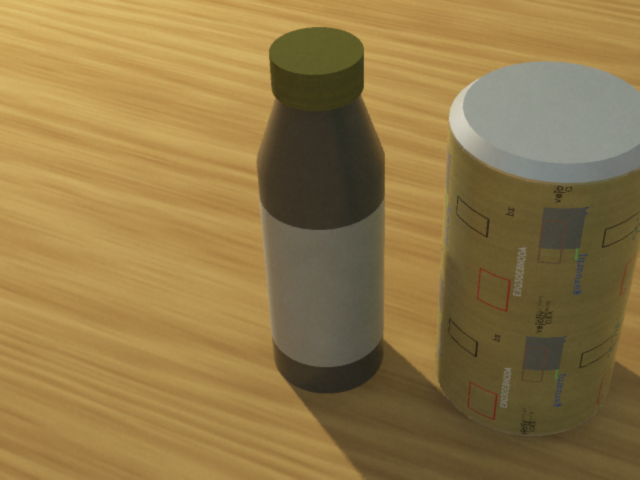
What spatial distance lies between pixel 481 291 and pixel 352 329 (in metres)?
0.058

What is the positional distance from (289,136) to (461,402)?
121mm

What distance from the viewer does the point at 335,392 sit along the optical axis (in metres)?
0.396

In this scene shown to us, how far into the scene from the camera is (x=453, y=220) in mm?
336

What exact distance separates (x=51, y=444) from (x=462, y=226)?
17.3 cm

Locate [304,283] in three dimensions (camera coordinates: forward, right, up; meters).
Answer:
(0.360, -0.005, -0.015)

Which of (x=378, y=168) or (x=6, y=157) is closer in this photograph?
(x=378, y=168)

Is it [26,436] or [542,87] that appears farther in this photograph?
[26,436]

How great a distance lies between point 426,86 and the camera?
563 millimetres

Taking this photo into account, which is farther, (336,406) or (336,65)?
(336,406)

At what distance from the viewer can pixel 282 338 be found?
1.270ft

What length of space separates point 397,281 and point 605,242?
0.139 meters

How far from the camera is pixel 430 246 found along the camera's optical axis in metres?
0.460

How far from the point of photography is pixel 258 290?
0.442m

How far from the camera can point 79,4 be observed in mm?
651

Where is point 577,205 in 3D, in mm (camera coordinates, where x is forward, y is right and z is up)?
(304, 76, 10)

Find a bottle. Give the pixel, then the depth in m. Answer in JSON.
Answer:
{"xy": [322, 213], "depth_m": 0.339}

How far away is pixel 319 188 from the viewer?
1.094 feet
